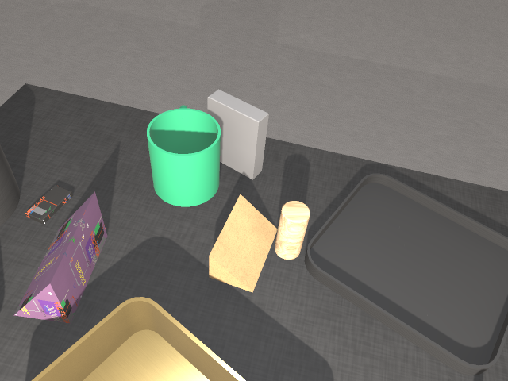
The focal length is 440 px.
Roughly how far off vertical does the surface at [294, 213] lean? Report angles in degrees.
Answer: 90
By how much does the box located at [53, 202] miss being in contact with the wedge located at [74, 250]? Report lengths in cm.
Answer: 1.8
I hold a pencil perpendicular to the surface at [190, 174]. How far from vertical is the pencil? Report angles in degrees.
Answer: 90
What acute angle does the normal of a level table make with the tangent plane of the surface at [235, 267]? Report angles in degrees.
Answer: 51
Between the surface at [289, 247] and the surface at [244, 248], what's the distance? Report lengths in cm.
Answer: 4.8
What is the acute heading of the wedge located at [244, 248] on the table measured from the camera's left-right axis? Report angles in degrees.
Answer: 71
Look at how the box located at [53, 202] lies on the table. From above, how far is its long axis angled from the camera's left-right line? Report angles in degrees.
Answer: 66
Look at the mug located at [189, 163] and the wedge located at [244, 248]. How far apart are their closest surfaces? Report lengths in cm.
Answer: 4.4
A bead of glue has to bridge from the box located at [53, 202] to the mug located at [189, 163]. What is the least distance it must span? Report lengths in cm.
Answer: 9.6
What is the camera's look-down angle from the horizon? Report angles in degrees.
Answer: 47
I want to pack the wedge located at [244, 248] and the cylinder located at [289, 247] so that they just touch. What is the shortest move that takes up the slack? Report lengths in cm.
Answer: 0.4
